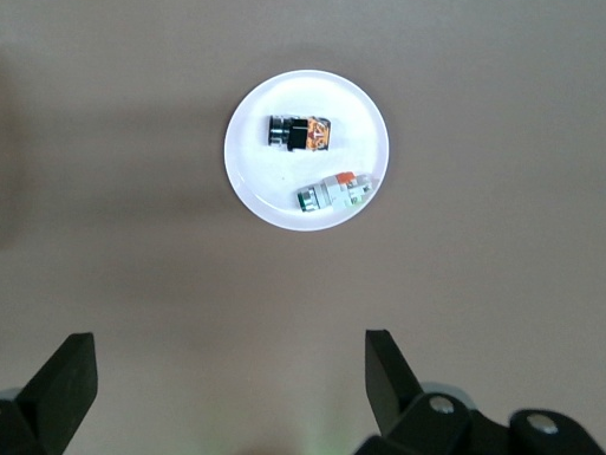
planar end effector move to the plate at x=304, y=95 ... right 6 cm, then up 11 cm
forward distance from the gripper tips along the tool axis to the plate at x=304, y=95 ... 36 cm
